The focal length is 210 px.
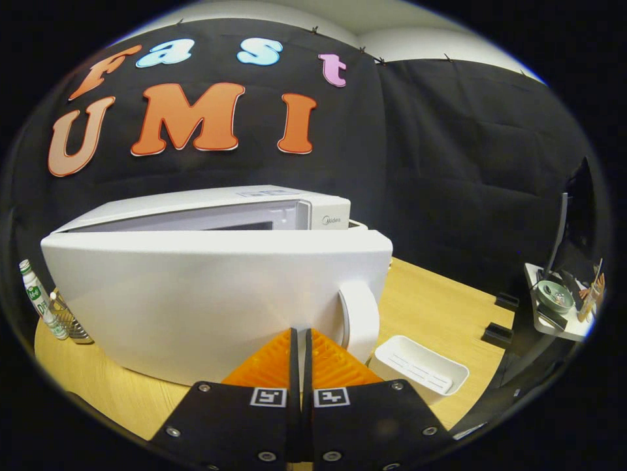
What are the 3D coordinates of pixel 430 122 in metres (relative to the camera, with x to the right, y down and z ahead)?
(0.577, -0.636, 0.783)

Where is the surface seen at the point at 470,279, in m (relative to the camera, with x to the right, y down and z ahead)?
(0.780, 0.231, 0.824)

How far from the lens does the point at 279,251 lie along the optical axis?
12.1 cm

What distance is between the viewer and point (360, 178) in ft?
3.002

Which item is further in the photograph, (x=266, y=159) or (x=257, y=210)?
(x=266, y=159)

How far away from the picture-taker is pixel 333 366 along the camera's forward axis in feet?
0.300

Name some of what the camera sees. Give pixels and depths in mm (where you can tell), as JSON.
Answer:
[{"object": "microwave door", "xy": [203, 301], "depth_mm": 119}, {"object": "white tray", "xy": [422, 369], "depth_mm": 207}, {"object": "door handle", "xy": [360, 318]}, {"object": "wooden table", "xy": [437, 301], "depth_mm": 420}]

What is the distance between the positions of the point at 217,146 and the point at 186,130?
12.1 cm

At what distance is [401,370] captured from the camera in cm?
21.7

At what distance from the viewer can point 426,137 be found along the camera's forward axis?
82.2 cm

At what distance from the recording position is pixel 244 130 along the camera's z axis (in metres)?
0.578

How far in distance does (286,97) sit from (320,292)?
780mm

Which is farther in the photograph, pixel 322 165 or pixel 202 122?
pixel 322 165

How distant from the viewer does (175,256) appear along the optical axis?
0.107 m

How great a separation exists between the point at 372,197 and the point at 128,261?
0.998m

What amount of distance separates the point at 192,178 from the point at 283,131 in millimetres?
354

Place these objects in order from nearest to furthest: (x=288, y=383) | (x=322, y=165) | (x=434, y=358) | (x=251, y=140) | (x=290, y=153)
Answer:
1. (x=288, y=383)
2. (x=434, y=358)
3. (x=251, y=140)
4. (x=290, y=153)
5. (x=322, y=165)

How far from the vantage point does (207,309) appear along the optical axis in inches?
4.79
